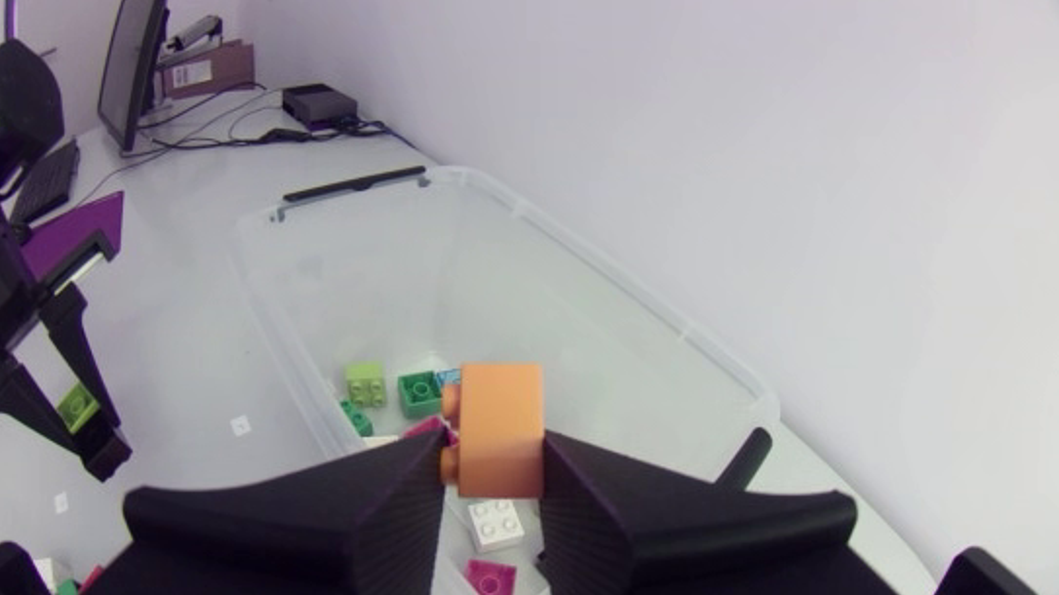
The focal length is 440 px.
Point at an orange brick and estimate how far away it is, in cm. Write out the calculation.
Pixel: (500, 424)
Endpoints: (492, 363), (492, 498)
Apparent size = 498 - 363 = 135 px
Physical size ≈ 3.1 cm
Distance from the camera = focal length · physical size / apparent size = 440 · 3.1 / 135 = 10.1 cm
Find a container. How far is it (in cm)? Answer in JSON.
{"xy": [673, 330], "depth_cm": 23.4}
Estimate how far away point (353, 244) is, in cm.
29.7
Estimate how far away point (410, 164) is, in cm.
75.3
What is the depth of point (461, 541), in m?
0.287
